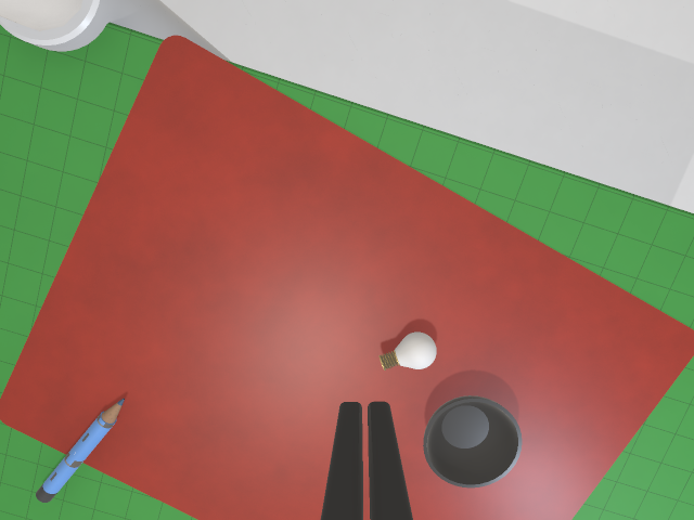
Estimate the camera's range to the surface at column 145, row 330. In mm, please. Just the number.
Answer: 416
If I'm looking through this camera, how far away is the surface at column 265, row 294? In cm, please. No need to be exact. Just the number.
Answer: 41
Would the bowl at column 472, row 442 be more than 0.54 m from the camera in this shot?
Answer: no
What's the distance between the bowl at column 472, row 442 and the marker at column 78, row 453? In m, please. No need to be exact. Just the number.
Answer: 0.35
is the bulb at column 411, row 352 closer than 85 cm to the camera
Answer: yes
